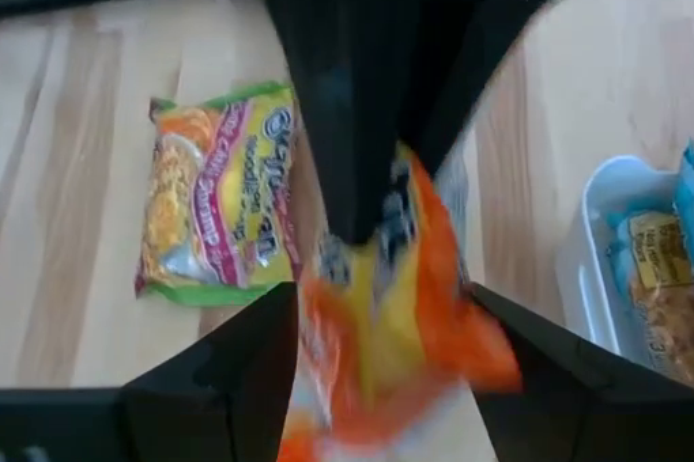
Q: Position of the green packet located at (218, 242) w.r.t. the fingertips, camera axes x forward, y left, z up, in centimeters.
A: 15.0, 8.0, 0.9
